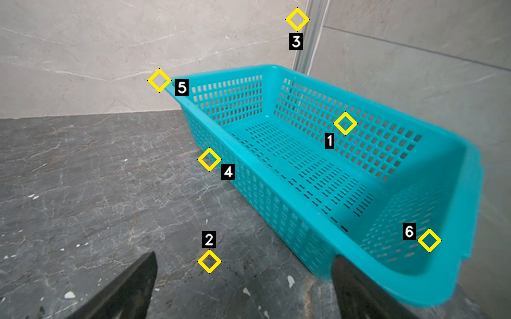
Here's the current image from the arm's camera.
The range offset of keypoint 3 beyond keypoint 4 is 89mm.
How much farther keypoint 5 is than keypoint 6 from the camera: 264mm.
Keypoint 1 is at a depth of 307mm.
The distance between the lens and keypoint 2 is 192mm.
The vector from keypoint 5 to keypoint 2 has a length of 357mm.
